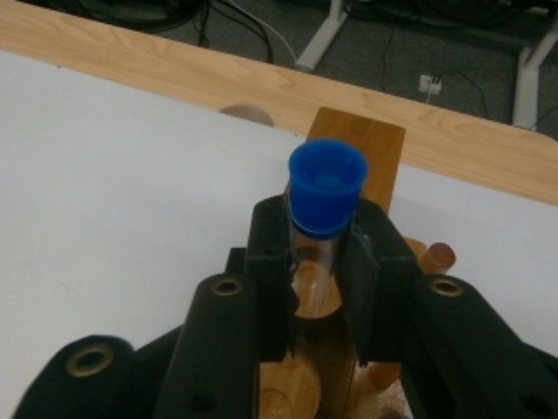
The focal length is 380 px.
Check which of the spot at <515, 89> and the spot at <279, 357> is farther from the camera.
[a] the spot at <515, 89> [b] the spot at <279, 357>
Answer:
a
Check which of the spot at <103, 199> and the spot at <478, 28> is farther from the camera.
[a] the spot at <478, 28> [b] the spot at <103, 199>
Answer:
a
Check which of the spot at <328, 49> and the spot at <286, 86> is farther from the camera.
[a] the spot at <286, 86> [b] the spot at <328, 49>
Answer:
b
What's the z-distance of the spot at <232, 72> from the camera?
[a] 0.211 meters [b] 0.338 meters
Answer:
b
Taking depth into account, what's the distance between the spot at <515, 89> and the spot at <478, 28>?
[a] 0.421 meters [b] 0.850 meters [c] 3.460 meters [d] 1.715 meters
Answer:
a
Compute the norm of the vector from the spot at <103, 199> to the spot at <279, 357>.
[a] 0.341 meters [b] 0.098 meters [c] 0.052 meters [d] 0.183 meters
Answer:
d
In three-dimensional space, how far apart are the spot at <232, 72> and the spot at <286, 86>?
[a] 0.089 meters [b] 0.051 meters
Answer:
b
